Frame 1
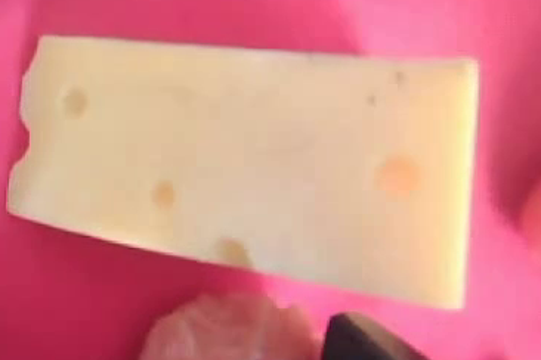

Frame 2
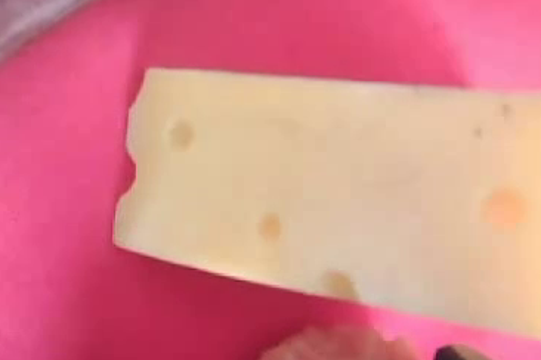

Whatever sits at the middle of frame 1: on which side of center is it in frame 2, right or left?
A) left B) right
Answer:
B
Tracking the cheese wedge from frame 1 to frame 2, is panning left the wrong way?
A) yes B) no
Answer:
A
